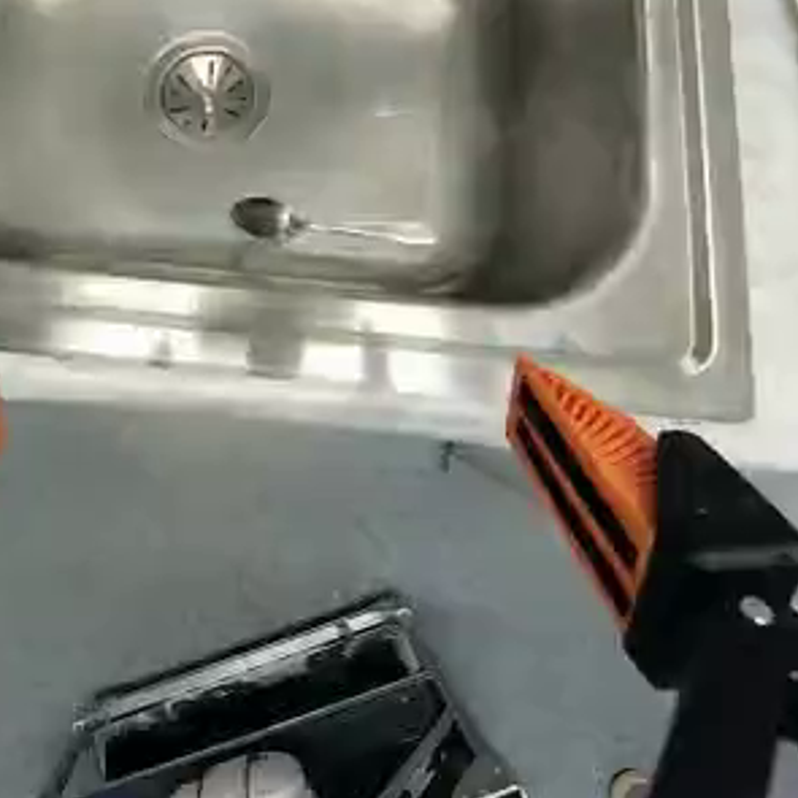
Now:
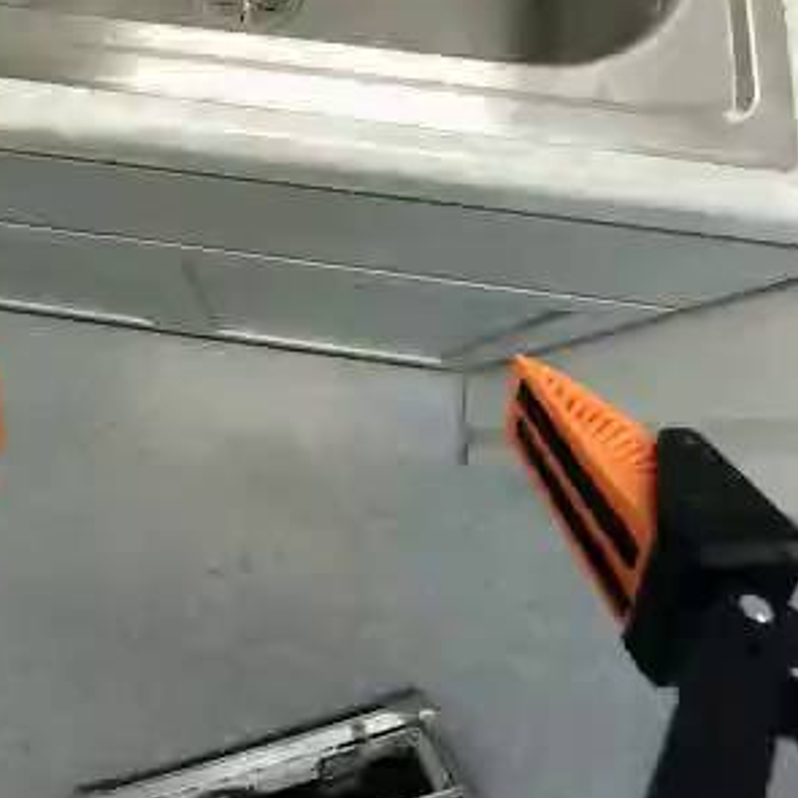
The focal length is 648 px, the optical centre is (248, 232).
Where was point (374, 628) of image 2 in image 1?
[352, 554]
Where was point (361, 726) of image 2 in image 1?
[345, 625]
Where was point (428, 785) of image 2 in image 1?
[403, 671]
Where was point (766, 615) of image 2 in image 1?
on the gripper
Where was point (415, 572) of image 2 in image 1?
[385, 502]
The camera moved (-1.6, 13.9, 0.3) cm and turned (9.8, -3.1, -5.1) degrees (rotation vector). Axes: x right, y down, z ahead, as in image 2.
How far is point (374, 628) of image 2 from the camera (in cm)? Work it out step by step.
In image 1: (352, 554)
Lens distortion: small
With the camera's turn undone = (352, 554) rotated by (-9.8, 3.1, 5.1) degrees = (364, 722)
Shift in y = 722 − 628 = 94 px
Pixels from centre = 722 − 232 = 490 px
Depth = (focal length × move down − pixels from centre × move ahead) / shift = (648 × 13.9 − 490 × 0.3) / 94 = (9007.2 − 147) / 94 = 8860.2 / 94 = 94.3 cm
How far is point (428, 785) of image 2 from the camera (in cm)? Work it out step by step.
In image 1: (403, 671)
Lens distortion: small
With the camera's turn undone = (403, 671) rotated by (-9.8, 3.1, 5.1) degrees = (415, 881)
Shift in y = 881 − 785 = 96 px
Pixels from centre = 881 − 232 = 649 px
Depth = (focal length × move down − pixels from centre × move ahead) / shift = (648 × 13.9 − 649 × 0.3) / 96 = (9007.2 − 194.7) / 96 = 8812.5 / 96 = 91.8 cm
